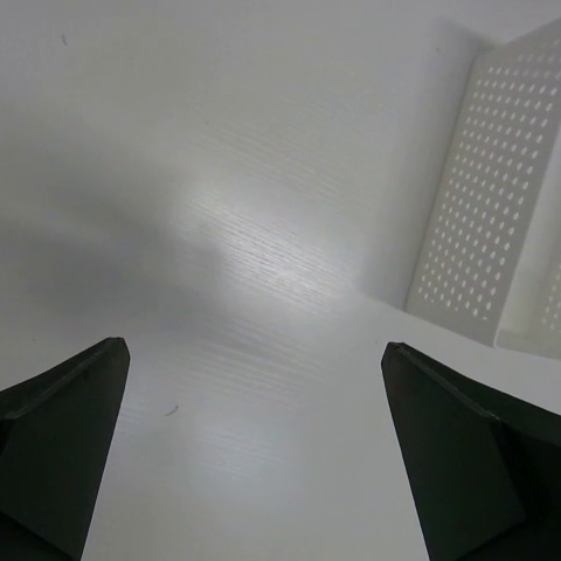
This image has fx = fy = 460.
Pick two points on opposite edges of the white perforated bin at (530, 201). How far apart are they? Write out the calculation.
True size ≈ 23.1 cm
Edge pixels: (516, 41), (516, 348)
Size in pixels = 348 - 41 = 307 px
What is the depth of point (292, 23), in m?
0.306
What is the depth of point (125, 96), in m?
0.291
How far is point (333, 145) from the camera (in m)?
0.325
